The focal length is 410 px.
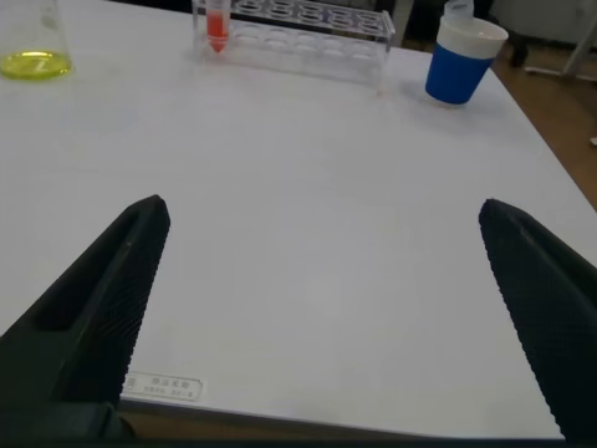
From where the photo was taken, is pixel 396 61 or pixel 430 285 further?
pixel 396 61

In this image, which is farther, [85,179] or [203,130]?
[203,130]

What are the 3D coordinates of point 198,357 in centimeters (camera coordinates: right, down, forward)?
(-5.8, 7.7, 23.0)

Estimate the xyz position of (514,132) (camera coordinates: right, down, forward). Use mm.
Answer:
(262, -111, 491)

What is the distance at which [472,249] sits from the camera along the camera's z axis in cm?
32.9

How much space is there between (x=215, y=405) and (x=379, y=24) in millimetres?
480

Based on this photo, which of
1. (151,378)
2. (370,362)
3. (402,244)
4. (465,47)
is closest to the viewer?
(151,378)

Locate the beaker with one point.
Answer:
[29,50]

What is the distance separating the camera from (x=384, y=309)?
274mm

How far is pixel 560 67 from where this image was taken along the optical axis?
2.968m

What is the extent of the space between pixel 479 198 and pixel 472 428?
0.730ft

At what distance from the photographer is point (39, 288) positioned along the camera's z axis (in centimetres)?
24.7

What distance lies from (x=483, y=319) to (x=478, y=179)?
17.5cm

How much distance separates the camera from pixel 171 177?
0.342 m

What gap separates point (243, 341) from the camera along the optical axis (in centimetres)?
24.1

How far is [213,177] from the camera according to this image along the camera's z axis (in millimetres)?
350

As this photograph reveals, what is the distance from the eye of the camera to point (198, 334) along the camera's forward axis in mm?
240

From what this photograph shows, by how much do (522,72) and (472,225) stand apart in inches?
117.26
